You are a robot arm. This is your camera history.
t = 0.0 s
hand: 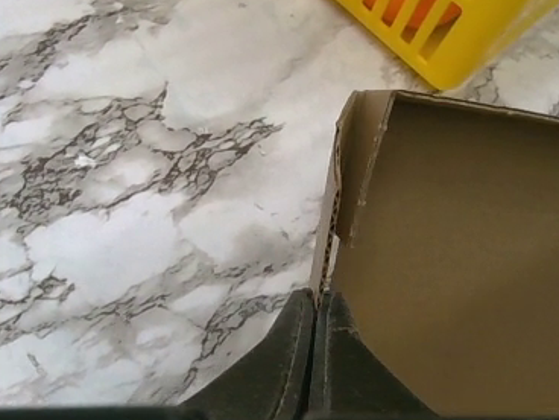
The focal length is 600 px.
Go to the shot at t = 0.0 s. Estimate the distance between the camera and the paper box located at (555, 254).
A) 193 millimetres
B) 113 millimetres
A) 193 millimetres
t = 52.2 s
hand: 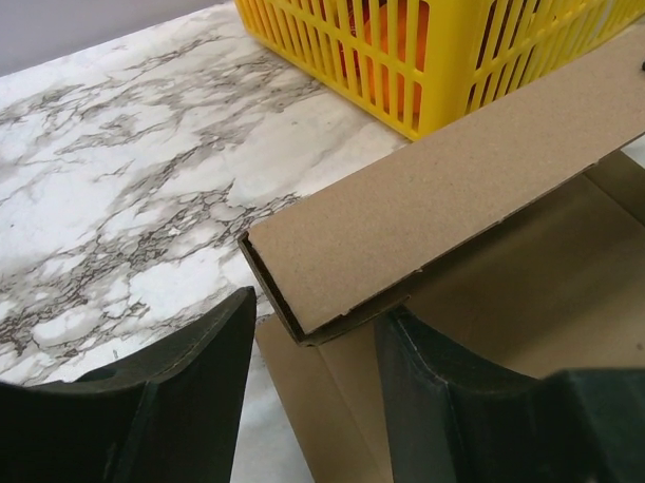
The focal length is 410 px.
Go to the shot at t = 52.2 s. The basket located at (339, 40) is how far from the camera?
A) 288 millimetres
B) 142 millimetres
A) 288 millimetres
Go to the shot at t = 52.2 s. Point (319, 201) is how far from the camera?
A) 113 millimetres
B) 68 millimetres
A) 113 millimetres
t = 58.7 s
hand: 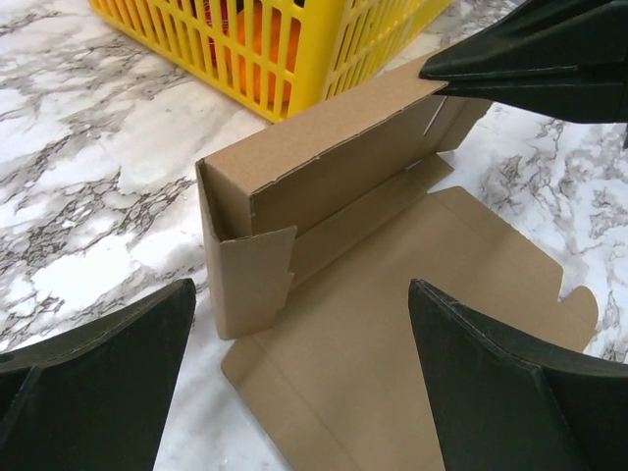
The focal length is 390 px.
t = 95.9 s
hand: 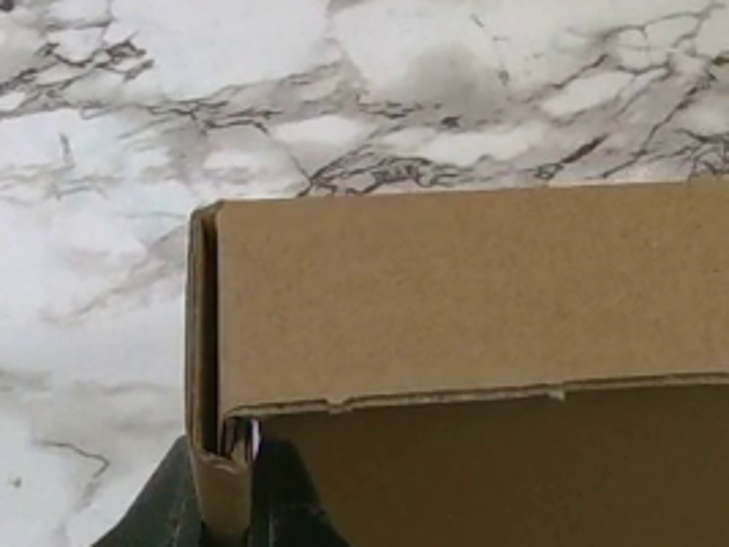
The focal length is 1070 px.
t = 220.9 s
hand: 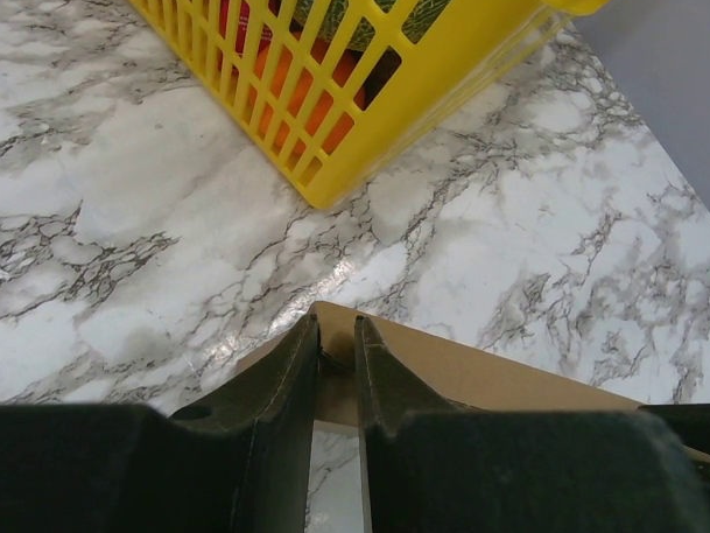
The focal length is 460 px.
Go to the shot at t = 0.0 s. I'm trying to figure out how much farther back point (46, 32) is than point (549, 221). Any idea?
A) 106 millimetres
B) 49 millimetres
A) 106 millimetres
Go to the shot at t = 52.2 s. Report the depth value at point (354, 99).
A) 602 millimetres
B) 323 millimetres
B) 323 millimetres
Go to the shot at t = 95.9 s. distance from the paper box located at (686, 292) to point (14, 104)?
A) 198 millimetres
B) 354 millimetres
A) 198 millimetres
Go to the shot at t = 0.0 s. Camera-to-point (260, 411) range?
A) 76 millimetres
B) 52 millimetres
A) 76 millimetres
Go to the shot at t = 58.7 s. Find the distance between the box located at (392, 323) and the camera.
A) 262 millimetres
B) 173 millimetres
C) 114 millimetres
A) 262 millimetres
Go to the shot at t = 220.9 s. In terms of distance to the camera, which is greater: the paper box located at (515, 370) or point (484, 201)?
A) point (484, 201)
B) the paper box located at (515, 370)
A) point (484, 201)
